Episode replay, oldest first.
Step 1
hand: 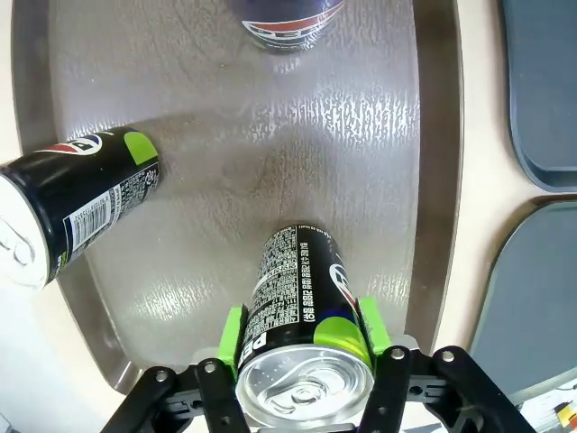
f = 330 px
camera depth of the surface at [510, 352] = 26.8 centimeters
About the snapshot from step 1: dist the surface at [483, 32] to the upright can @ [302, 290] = 20.3 centimeters
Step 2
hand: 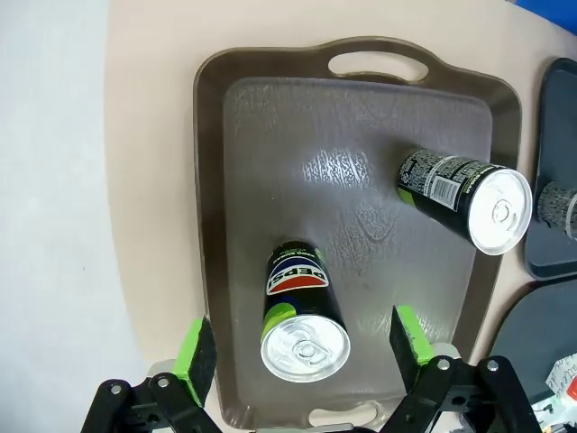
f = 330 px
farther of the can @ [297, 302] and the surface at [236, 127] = the surface at [236, 127]
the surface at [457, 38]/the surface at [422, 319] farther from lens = the surface at [422, 319]
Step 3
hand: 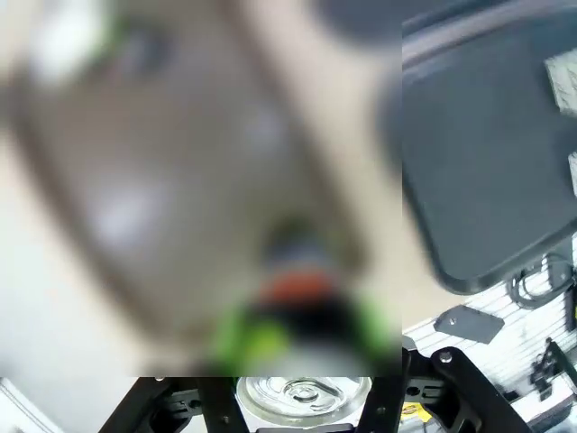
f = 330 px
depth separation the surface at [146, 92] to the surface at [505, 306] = 25.9 centimeters
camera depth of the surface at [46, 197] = 31.5 centimeters
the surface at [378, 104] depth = 26.5 centimeters
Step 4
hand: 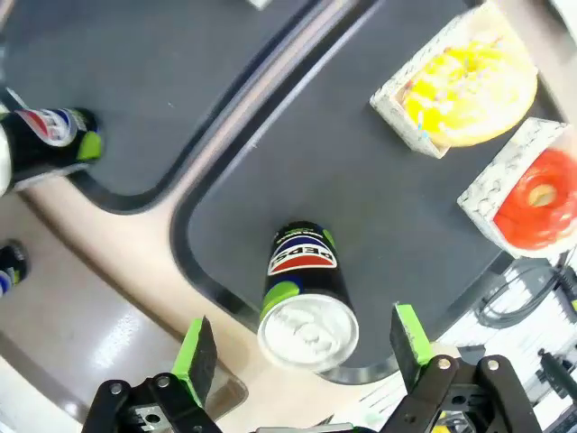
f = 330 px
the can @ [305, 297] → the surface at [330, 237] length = 10.7 centimeters
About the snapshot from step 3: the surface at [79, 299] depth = 37.4 centimeters
